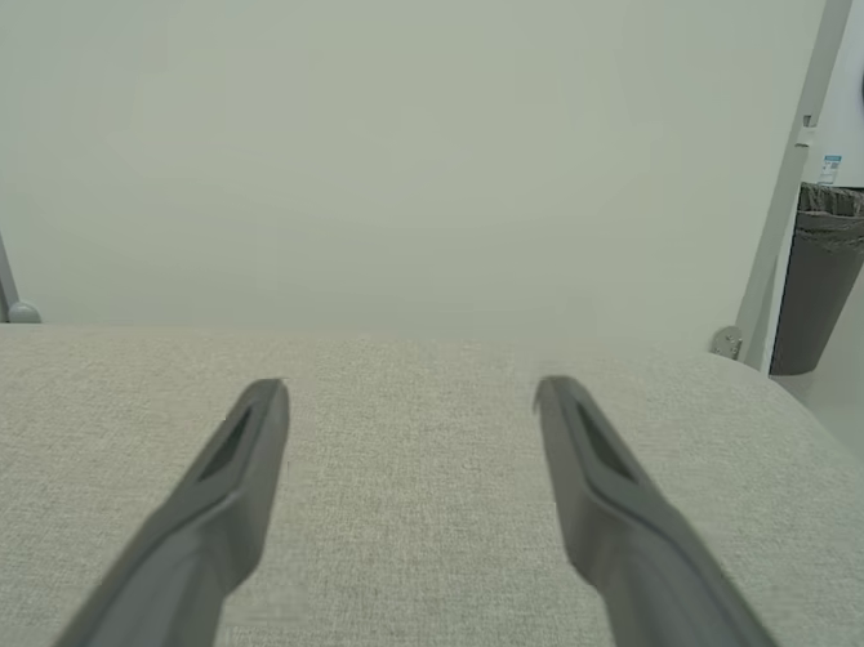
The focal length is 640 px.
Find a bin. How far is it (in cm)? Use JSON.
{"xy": [837, 271], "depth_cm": 111.8}
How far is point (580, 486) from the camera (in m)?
0.085
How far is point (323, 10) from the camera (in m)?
0.652
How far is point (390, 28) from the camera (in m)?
0.658
